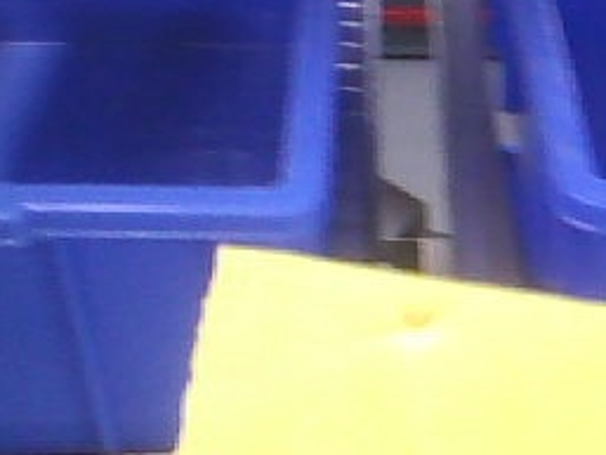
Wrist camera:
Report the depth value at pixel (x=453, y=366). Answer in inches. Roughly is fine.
I'd say 4 inches.
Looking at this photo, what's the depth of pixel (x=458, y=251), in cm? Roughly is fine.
The camera is 64 centimeters from pixel (x=458, y=251).
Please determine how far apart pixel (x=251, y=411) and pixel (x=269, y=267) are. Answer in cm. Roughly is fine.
1 centimeter
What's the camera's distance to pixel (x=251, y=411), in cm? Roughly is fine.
Roughly 9 centimeters from the viewpoint.
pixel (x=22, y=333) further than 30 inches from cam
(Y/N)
N.
